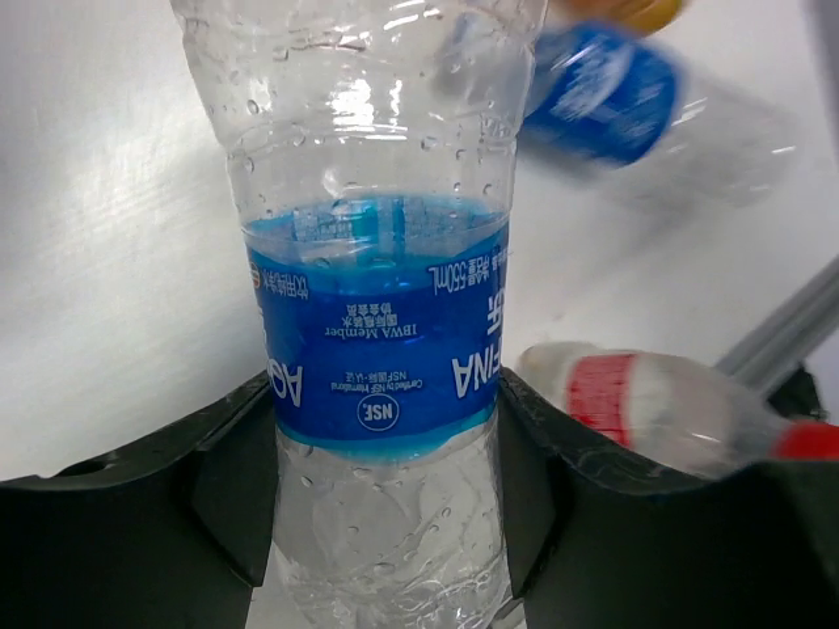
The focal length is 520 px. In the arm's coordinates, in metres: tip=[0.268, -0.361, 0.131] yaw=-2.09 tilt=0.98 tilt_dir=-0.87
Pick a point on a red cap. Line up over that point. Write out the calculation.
Red cap: pixel (810, 439)
Going straight down, the gripper lands at: (391, 377)
Offset right in the image ≈ 0.142 m
Offset up in the image ≈ -0.024 m
Image right, in the arm's axes = (cos(yaw), sin(yaw)) = (cos(-2.09), sin(-2.09)) = (-0.496, -0.868)
Image up, in the arm's axes = (-sin(yaw), cos(yaw)) = (0.868, -0.496)
Move = offset right * image right + offset up * image up = 0.142 * (-0.496, -0.868) + (-0.024) * (0.868, -0.496) = (-0.091, -0.111) m
Target = tip + move = (0.268, -0.361) + (-0.091, -0.111) = (0.177, -0.472) m
Length of the move = sqrt((-0.091)^2 + (-0.111)^2) = 0.144 m
Already lined up (within 0.02 m)? 0.144 >= 0.02, so no
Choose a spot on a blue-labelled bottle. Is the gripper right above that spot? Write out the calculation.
Blue-labelled bottle: pixel (616, 101)
Going straight down, the gripper lands at: (391, 377)
Offset right in the image ≈ 0.140 m
Offset up in the image ≈ 0.125 m
Image right, in the arm's axes = (cos(yaw), sin(yaw)) = (cos(-2.09), sin(-2.09)) = (-0.496, -0.868)
Image up, in the arm's axes = (-sin(yaw), cos(yaw)) = (0.868, -0.496)
Move = offset right * image right + offset up * image up = 0.140 * (-0.496, -0.868) + 0.125 * (0.868, -0.496) = (0.039, -0.184) m
Target = tip + move = (0.268, -0.361) + (0.039, -0.184) = (0.307, -0.545) m
Length of the move = sqrt(0.039^2 + (-0.184)^2) = 0.188 m
Lined up (within 0.02 m)? 0.188 >= 0.02, so no
